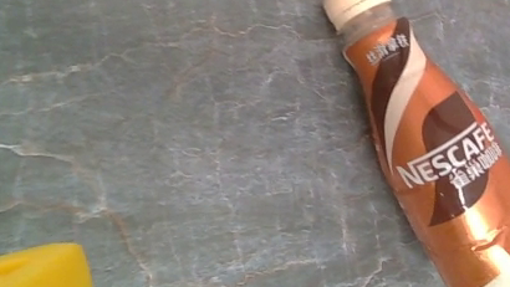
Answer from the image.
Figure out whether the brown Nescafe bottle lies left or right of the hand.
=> right
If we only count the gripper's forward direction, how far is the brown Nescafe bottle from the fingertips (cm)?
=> approx. 11.6cm
